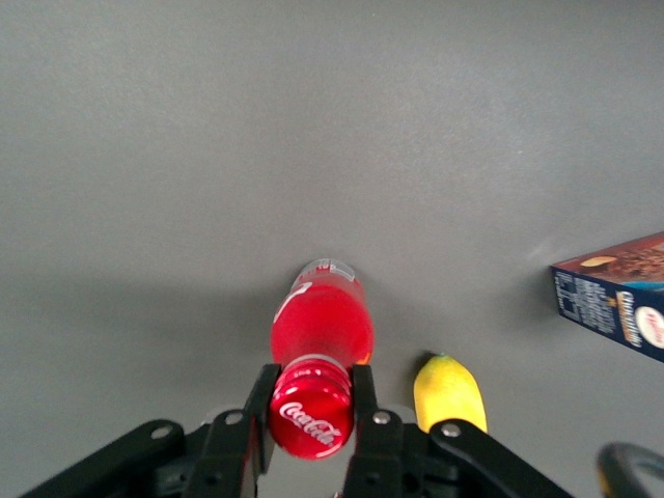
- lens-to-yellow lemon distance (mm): 293
